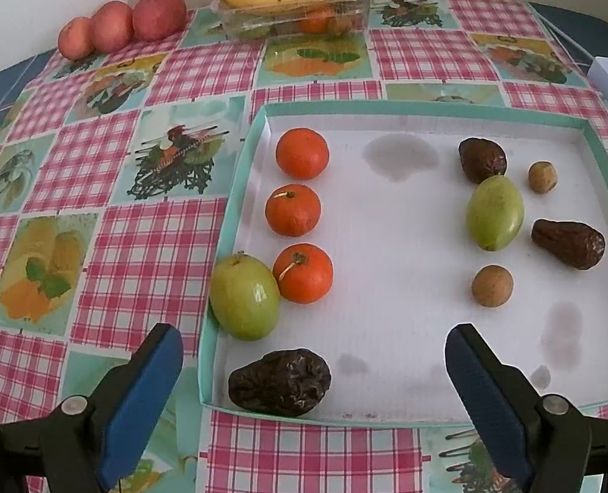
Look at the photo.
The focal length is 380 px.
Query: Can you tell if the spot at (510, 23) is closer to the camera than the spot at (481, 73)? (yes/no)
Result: no
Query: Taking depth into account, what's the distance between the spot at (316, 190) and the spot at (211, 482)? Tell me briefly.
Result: The distance is about 209 millimetres.
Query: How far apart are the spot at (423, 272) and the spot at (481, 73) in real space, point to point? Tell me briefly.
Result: Approximately 227 millimetres.
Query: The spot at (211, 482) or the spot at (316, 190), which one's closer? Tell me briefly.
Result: The spot at (211, 482) is in front.
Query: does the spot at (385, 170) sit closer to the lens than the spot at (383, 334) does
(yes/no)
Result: no
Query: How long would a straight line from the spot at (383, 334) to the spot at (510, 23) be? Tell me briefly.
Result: Roughly 441 millimetres.
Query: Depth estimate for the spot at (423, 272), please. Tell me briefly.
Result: About 231 millimetres from the camera.
